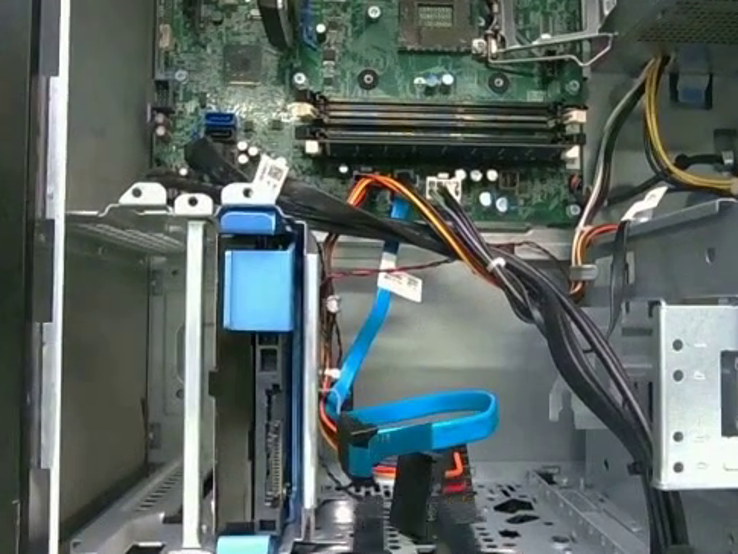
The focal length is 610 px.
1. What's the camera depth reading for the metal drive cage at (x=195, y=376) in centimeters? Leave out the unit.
19.7
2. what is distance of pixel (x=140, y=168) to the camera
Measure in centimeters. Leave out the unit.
31.4
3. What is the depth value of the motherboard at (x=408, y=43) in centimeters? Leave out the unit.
34.6
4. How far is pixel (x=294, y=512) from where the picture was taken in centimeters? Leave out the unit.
20.4
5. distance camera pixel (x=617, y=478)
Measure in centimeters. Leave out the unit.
30.8
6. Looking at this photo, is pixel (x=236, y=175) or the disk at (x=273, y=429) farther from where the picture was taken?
pixel (x=236, y=175)
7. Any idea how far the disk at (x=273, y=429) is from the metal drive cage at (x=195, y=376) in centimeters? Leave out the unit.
3.1
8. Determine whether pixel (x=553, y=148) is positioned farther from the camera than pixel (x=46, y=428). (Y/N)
Y.
